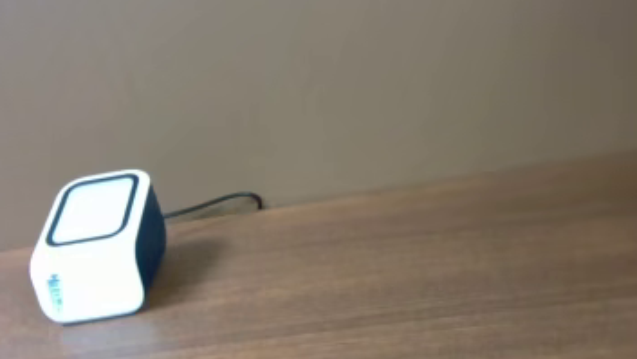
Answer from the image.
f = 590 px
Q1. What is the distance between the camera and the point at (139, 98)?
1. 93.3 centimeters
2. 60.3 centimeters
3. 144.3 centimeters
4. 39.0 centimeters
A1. 2

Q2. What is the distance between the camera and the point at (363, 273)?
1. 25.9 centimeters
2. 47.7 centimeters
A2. 2

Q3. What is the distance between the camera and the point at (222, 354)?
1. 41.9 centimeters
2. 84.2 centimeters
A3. 1

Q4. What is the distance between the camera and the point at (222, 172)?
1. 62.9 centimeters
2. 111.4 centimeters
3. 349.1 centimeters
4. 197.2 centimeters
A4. 1

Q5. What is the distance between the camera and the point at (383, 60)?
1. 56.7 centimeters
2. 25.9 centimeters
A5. 1

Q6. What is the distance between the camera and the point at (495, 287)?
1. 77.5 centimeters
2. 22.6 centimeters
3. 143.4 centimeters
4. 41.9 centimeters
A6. 4

